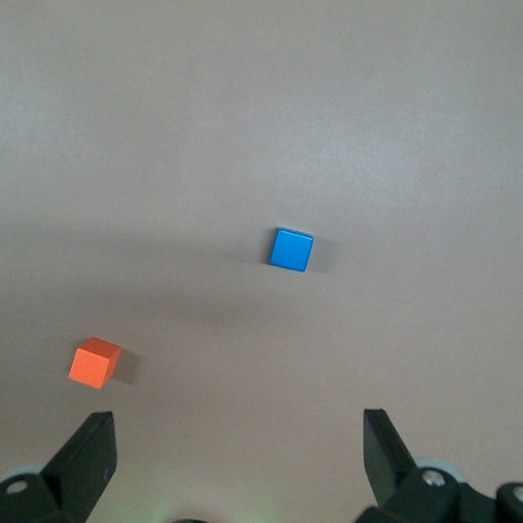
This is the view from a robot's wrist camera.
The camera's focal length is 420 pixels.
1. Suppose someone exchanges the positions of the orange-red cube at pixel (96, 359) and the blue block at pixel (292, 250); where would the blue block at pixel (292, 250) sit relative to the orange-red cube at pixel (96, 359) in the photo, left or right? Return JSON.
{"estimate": "left"}
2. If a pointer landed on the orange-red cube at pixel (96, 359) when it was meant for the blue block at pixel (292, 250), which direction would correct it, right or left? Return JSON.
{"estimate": "right"}
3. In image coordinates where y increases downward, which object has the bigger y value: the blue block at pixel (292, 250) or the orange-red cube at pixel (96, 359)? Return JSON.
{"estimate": "the orange-red cube"}
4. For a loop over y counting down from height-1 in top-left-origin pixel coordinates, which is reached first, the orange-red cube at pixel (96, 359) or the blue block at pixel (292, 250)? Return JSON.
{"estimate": "the orange-red cube"}
